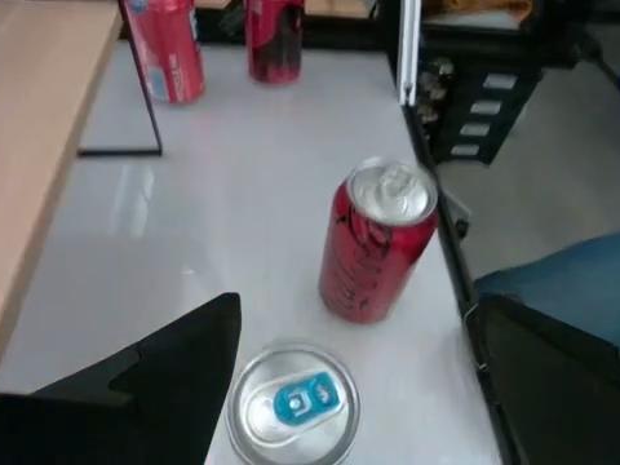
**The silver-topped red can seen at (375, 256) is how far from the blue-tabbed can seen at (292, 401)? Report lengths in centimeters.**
11.2 cm

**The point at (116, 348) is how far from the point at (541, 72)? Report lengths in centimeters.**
63.6 cm

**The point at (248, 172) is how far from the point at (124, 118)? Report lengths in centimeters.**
15.4 cm

